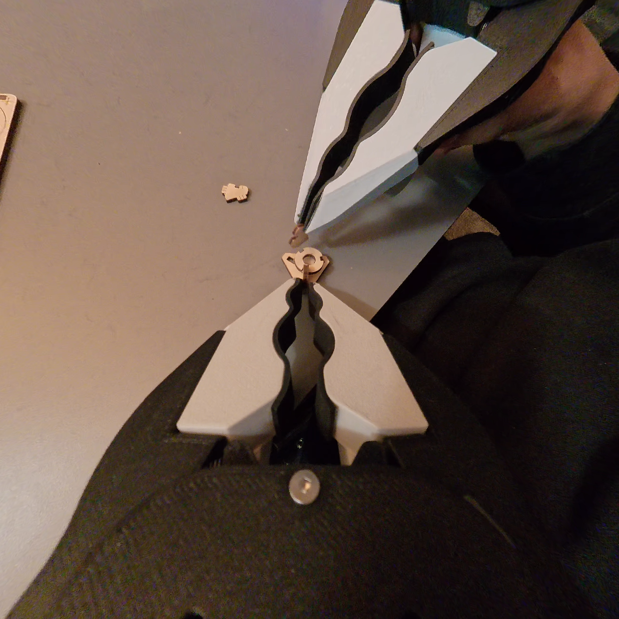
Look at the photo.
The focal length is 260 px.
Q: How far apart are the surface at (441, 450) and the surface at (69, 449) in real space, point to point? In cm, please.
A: Somewhere around 14.9 centimetres.
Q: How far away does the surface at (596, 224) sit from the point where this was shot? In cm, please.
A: Maybe 19.3 centimetres.
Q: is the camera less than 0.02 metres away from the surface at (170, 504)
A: no
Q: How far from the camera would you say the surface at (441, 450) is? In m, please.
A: It's 0.060 metres away.
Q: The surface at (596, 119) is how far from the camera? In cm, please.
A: That's 15.6 centimetres.
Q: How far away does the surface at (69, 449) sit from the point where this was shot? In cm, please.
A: About 11.4 centimetres.
